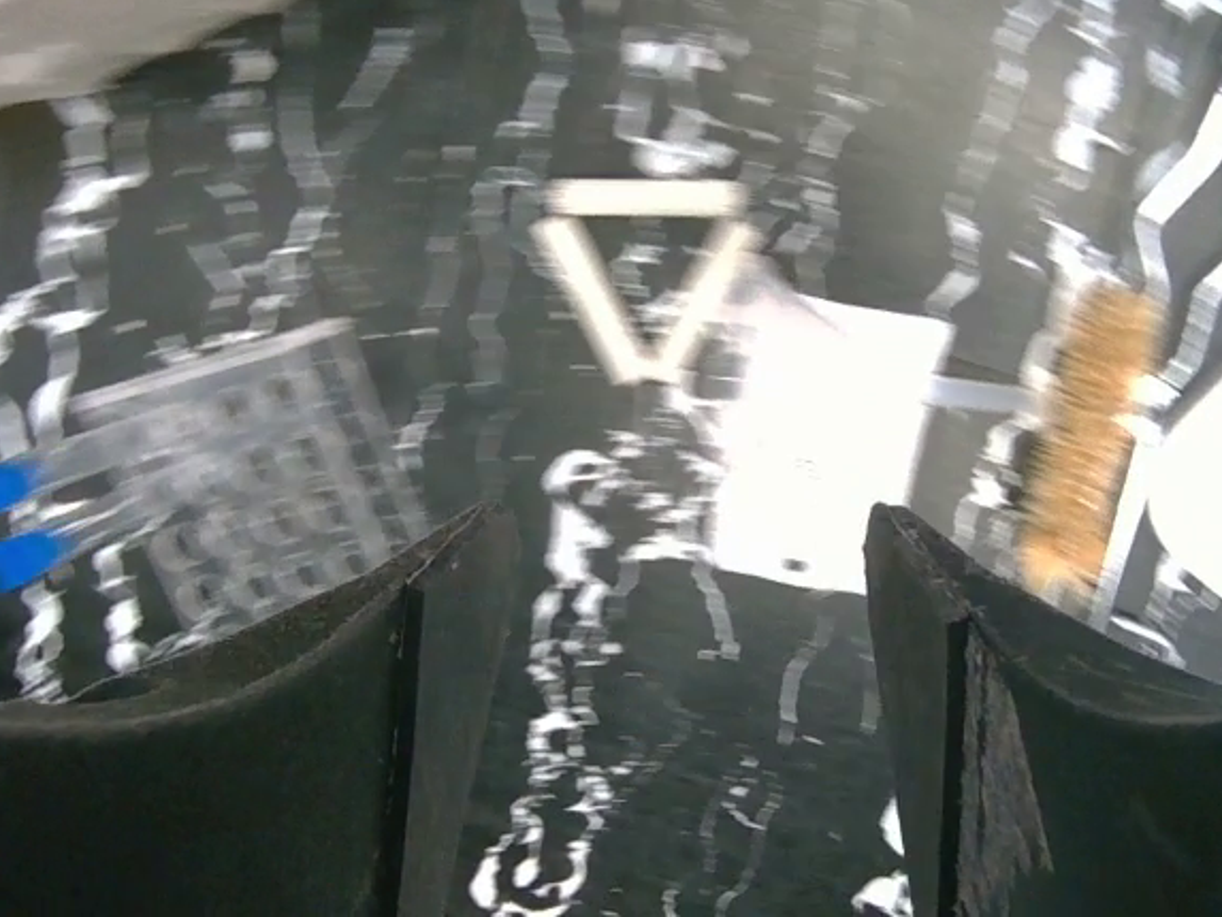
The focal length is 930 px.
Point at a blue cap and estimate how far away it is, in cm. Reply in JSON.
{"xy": [11, 564], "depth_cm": 24.4}
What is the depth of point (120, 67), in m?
0.277
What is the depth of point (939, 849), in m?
0.102
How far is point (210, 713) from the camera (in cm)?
6.5
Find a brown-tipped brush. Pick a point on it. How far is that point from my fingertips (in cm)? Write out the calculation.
Where the fingertips would meet: at (684, 524), depth ≈ 14.9 cm
Brown-tipped brush: at (1118, 318), depth ≈ 26.9 cm
Forward = object depth - fingertip depth = 26.9 - 14.9 = 12.0 cm
Right of the fingertips ≈ 12.0 cm
Down from the fingertips ≈ -4.6 cm
Total distance = √(forward² + right² + down²) = √(12.0² + 12.0² + (-4.6)²) = 17.6 cm
